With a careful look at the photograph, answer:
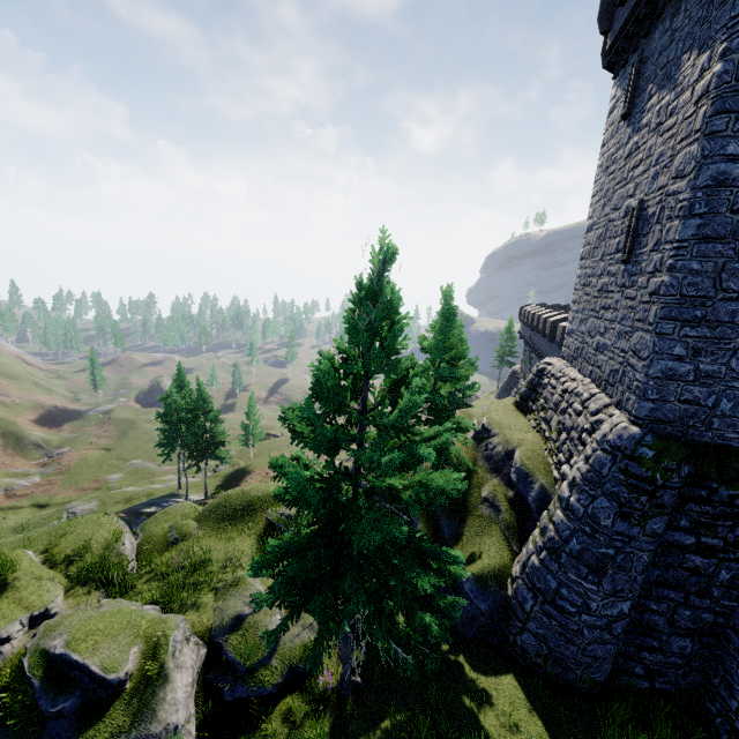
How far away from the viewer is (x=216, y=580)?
13781 millimetres

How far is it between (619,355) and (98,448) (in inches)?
3050

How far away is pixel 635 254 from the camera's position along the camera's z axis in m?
12.2

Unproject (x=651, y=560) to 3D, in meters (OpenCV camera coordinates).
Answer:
(8.07, 5.46, 10.56)

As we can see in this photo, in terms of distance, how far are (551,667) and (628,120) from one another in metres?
19.3

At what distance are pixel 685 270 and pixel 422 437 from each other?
8.30 meters

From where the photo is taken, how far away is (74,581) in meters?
13.1

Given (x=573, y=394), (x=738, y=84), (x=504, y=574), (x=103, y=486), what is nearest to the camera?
(x=738, y=84)

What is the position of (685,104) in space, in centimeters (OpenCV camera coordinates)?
(877, -736, 1026)

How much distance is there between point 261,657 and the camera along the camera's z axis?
11.1 m

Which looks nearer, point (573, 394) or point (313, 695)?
point (313, 695)

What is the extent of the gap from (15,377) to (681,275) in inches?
4259

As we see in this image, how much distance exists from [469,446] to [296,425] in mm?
12438

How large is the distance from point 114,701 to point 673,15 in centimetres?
2479

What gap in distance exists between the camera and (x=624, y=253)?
12.9 meters

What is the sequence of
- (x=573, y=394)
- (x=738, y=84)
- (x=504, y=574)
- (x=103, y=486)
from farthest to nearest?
(x=103, y=486), (x=573, y=394), (x=504, y=574), (x=738, y=84)

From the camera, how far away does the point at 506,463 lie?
16641 mm

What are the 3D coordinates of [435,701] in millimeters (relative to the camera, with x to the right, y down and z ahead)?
(1891, 9455, 10523)

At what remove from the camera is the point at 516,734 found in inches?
379

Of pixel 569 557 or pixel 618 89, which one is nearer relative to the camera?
pixel 569 557

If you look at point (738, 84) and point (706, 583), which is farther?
point (706, 583)

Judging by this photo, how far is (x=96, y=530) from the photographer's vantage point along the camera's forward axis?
52.2 ft

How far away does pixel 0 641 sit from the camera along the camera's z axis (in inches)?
401
